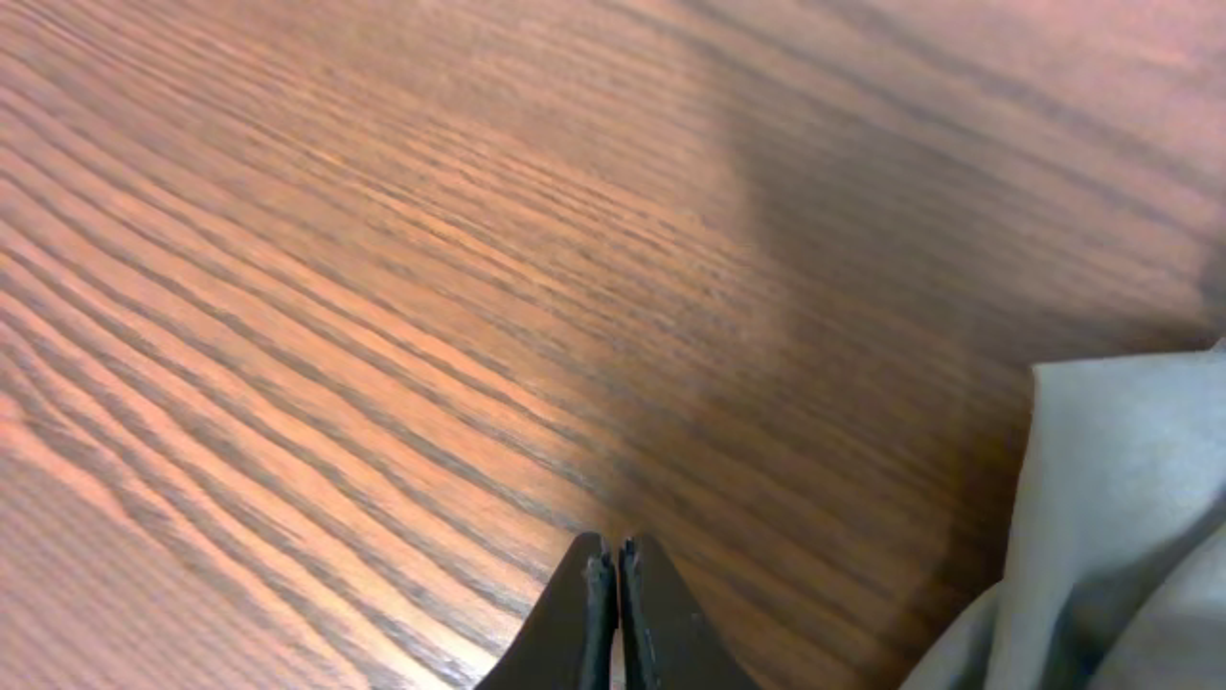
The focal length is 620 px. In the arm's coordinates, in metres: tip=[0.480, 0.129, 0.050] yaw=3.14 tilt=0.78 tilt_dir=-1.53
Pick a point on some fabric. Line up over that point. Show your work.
Fabric: at (1100, 620)
Spot straight below the gripper: (624, 563)
Error right in the picture ≈ 0.095 m
Error up in the picture ≈ -0.010 m
Picture right, in the arm's axes = (cos(yaw), sin(yaw)) = (cos(3.14), sin(3.14)) = (-1.000, 0.002)
Picture up, in the arm's axes = (-sin(yaw), cos(yaw)) = (-0.002, -1.000)
Move = error right × picture right + error up × picture up = 0.095 × (-1.000, 0.002) + (-0.010) × (-0.002, -1.000) = (-0.095, 0.010) m
Goal = tip + move = (0.480, 0.129) + (-0.095, 0.010) = (0.385, 0.139) m
Distance to move = √((-0.095)² + 0.010²) = 0.096 m
Lined up before the move (within 0.02 m)? 0.096 ≥ 0.02, so no
